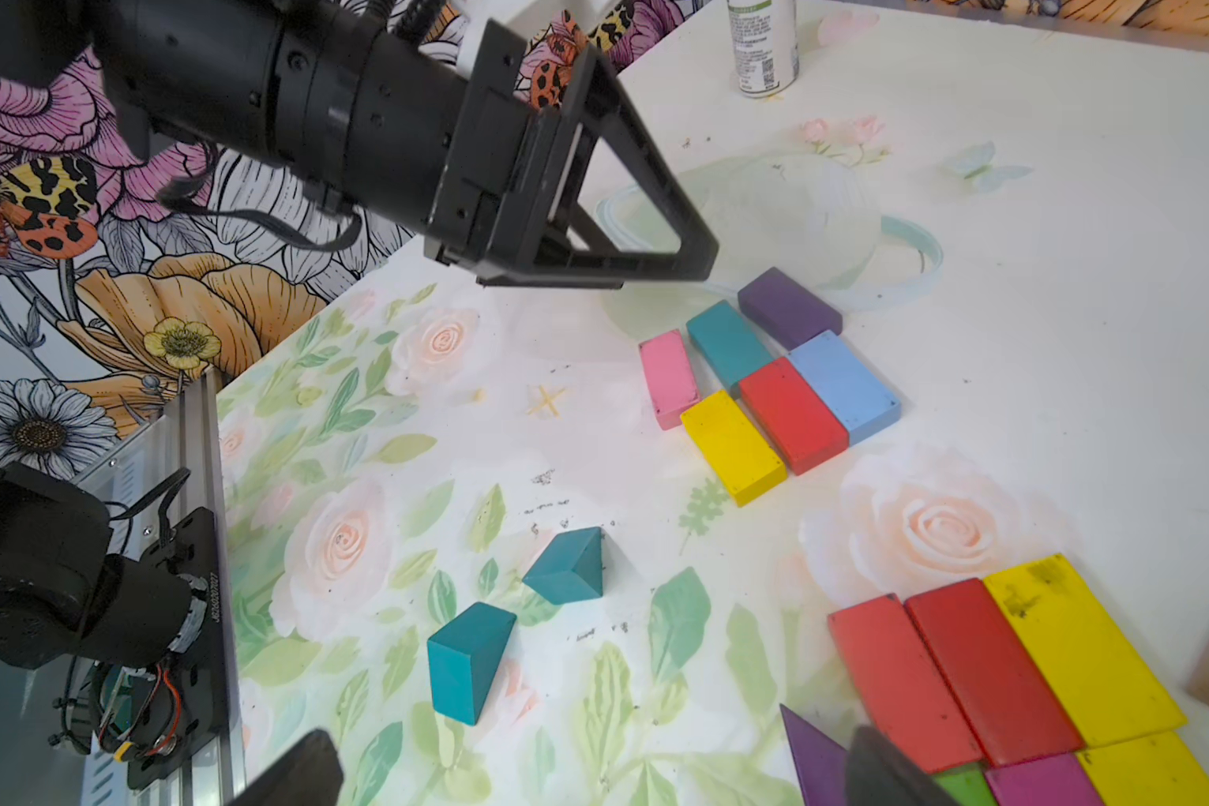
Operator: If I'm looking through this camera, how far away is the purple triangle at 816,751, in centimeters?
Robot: About 19.6 centimeters.
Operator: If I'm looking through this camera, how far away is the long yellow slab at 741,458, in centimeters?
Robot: About 28.2 centimeters.
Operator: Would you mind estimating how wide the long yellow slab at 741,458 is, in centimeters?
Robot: 3.1 centimeters
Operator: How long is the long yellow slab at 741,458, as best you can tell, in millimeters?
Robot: It measures roughly 61 millimeters.
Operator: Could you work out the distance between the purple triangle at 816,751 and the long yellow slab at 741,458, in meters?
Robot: The distance is about 0.132 meters.
